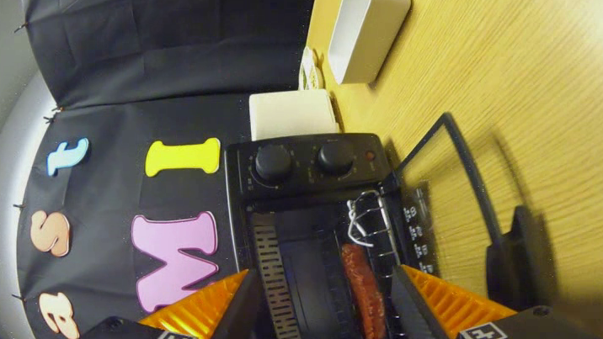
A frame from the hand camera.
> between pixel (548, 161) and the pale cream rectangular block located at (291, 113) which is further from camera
The pale cream rectangular block located at (291, 113)
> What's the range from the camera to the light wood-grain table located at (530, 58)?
Around 106 mm
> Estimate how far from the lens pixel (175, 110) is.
Around 1121 mm
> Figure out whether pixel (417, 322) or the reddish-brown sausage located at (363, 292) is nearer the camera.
Pixel (417, 322)
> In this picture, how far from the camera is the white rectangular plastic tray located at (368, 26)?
Around 220 mm
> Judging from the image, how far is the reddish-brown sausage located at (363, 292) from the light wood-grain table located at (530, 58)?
Around 234 mm
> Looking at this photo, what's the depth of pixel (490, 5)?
Around 116 mm
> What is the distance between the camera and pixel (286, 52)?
Around 1048 mm
